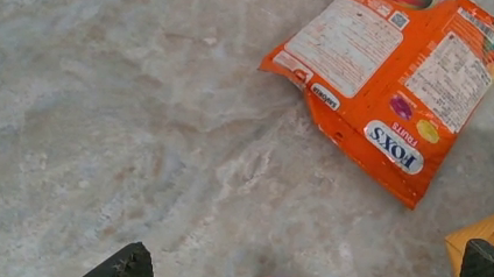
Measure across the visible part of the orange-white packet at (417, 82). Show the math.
Actual span ≈ 12.4 cm
Edges: (329, 5), (465, 124)
Span in the image = √((465 − 329)² + (124 − 5)²) = 181 px
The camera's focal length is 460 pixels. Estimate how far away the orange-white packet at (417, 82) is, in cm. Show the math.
Depth = focal length × actual span / span in the image = 460 × 12.4 / 181 = 31.5 cm
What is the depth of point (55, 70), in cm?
28.4
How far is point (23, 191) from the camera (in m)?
0.252
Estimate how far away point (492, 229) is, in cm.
21.2
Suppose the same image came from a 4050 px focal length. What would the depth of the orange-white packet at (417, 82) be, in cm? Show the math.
Depth = focal length × actual span / span in the image = 4050 × 12.4 / 181 = 277.5 cm
